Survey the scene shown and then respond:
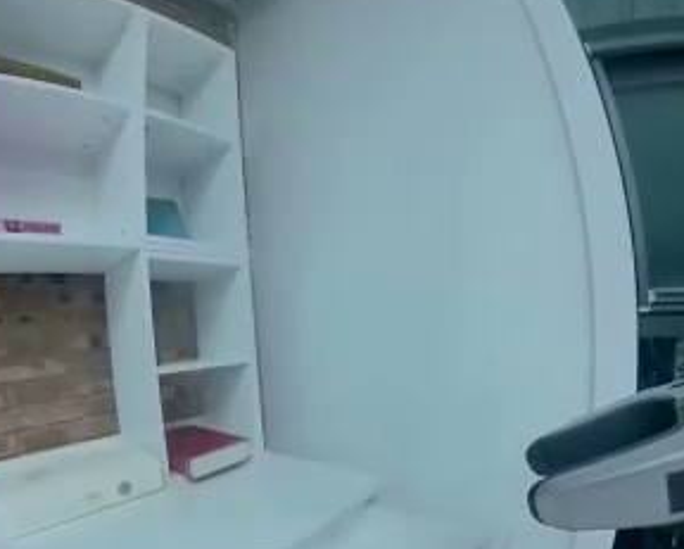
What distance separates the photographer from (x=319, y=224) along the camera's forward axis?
3.871ft

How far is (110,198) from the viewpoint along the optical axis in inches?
29.81

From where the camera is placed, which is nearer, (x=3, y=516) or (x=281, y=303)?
(x=3, y=516)

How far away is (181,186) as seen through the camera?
1.07 m

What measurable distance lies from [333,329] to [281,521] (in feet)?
2.22

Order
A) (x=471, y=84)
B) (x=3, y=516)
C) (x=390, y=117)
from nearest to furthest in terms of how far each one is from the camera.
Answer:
(x=3, y=516)
(x=471, y=84)
(x=390, y=117)

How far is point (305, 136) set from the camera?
4.095 feet

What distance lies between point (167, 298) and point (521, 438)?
105.6cm

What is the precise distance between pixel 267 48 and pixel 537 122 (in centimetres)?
105.9

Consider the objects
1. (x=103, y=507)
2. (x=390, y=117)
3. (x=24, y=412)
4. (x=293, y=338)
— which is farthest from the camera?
(x=293, y=338)

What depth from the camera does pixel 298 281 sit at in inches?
47.46

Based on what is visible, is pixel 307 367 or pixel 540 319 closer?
pixel 540 319

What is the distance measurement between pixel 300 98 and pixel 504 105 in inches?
26.69

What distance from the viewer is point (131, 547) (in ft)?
1.18

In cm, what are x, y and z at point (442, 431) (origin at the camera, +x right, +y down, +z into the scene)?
(28.1, 40.0, 89.0)

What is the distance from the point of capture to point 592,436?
7.80 inches

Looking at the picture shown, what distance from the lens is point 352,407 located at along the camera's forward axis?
40.92 inches

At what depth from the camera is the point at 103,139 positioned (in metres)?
0.78

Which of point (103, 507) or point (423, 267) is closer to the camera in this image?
point (103, 507)

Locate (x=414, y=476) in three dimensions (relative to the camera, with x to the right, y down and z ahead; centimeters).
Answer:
(22.4, 55.2, 90.6)

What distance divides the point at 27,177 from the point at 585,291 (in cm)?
132.2

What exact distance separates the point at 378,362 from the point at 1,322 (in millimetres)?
999

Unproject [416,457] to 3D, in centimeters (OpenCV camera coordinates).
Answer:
(22.5, 49.3, 91.3)
